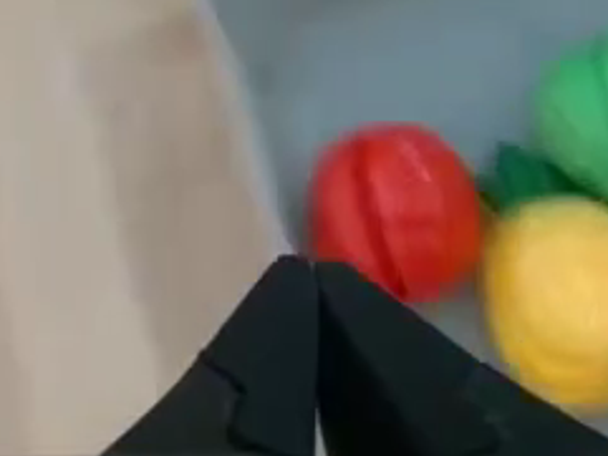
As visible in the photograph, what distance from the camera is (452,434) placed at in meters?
0.07

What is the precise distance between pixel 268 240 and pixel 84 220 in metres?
0.07

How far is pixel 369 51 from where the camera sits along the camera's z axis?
0.28m

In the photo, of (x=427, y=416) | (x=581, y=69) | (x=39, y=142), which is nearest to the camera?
(x=427, y=416)

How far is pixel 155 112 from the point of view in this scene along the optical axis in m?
0.29

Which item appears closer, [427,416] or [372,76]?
[427,416]

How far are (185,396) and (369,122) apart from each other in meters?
0.22

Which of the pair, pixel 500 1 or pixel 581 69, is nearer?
pixel 581 69

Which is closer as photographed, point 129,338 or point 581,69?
point 581,69

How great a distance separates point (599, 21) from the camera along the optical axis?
0.897ft

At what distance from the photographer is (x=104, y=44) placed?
302 mm

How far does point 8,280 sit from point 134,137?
68mm

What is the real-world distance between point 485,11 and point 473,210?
8.3 cm

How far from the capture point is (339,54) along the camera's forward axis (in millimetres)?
283

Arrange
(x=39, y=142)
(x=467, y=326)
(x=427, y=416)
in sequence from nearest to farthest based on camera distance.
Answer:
1. (x=427, y=416)
2. (x=467, y=326)
3. (x=39, y=142)

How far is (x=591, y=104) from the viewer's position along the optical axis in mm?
235

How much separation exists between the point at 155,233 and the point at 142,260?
10 millimetres

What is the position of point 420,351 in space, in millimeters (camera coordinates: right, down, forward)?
(11, 12, 79)

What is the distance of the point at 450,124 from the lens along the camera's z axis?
274mm

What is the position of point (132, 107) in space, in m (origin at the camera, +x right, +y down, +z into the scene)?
(-0.063, -0.045, 0.294)

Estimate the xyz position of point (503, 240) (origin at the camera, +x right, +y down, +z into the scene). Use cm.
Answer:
(5.5, 0.3, 23.3)

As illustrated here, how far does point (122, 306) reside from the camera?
0.28 meters

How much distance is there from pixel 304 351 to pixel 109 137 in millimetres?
230
